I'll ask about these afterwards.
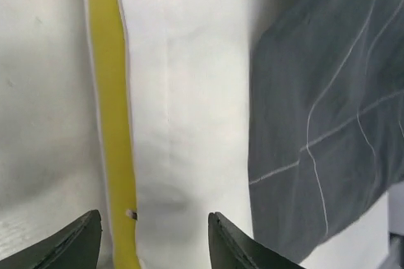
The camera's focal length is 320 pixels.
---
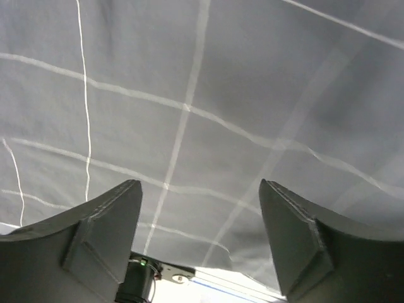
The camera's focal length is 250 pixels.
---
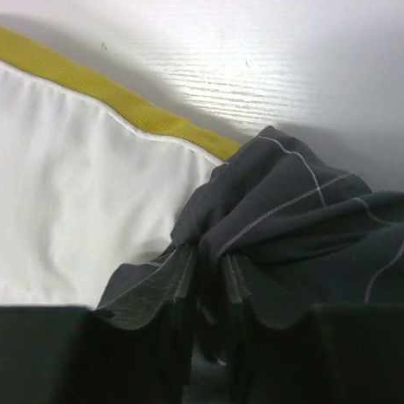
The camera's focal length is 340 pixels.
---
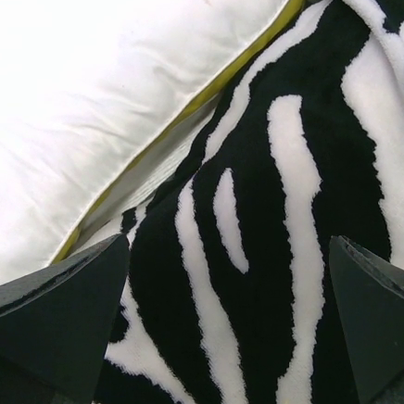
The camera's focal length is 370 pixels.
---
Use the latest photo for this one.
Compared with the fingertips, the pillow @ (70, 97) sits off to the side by 125 millimeters to the left.
